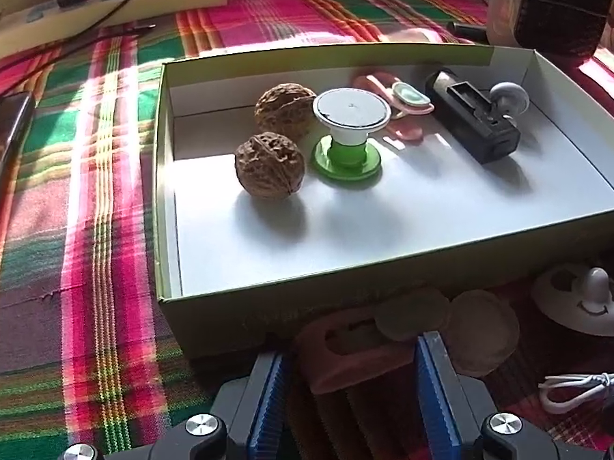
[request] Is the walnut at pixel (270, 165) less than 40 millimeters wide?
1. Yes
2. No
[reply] 1
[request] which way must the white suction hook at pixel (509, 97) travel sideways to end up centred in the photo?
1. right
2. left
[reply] 2
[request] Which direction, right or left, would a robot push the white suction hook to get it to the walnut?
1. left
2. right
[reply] 1
